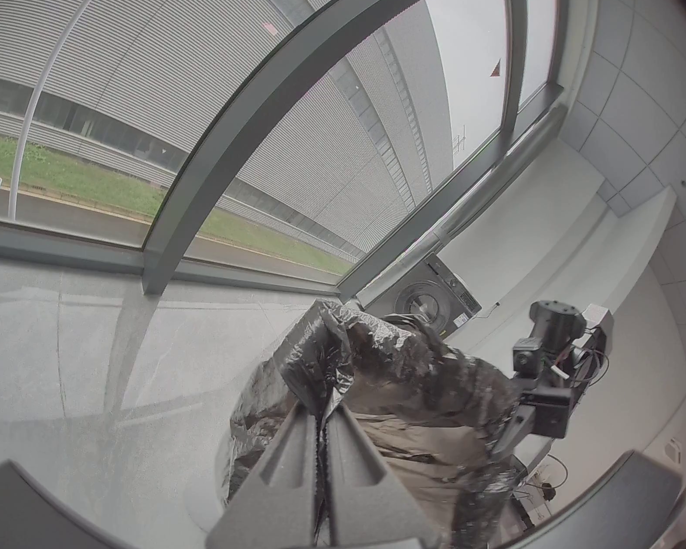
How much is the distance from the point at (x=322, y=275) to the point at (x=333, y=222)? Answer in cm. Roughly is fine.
56 cm
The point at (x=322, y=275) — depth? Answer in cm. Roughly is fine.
165 cm
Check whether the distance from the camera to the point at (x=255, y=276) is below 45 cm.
no
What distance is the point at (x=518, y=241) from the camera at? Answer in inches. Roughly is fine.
72 in
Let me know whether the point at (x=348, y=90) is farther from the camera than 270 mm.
yes
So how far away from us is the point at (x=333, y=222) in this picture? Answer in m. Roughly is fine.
1.18 m
